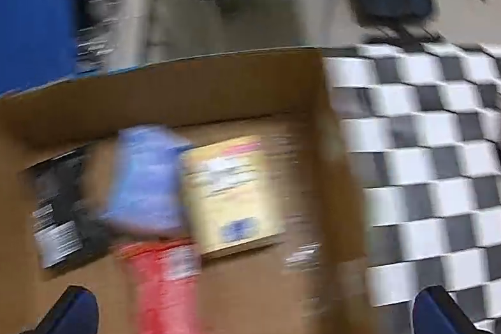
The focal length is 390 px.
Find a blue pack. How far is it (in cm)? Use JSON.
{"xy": [148, 181], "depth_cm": 34.9}
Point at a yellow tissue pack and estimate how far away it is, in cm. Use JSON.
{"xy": [234, 194], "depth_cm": 32.8}
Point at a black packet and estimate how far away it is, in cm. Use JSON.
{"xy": [58, 210], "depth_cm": 36.0}
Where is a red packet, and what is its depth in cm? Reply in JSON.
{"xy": [164, 296], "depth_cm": 32.2}
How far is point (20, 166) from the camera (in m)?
0.375
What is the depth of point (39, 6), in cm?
69.1
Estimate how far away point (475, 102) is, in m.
0.404
